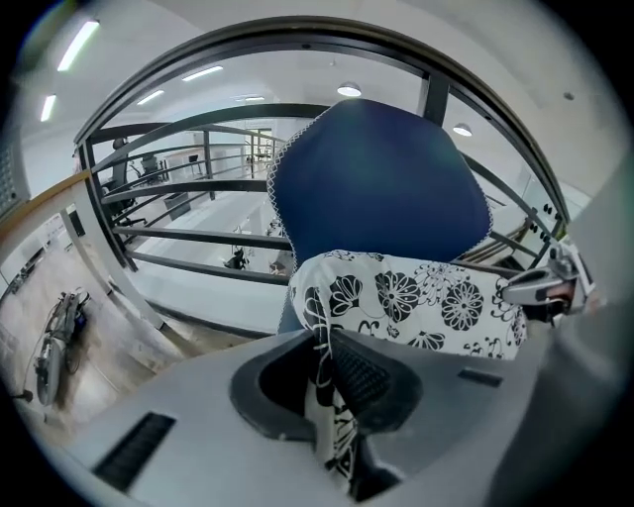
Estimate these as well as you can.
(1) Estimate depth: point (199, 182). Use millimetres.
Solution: approximately 322 millimetres
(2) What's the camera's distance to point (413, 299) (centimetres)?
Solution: approximately 19.6 centimetres
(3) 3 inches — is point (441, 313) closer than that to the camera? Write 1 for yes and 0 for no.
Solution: 0
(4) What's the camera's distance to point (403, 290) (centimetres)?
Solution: approximately 20.5 centimetres
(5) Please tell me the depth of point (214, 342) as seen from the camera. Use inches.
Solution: approximately 21.0 inches
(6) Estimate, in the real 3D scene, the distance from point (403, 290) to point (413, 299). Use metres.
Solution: approximately 0.020 metres
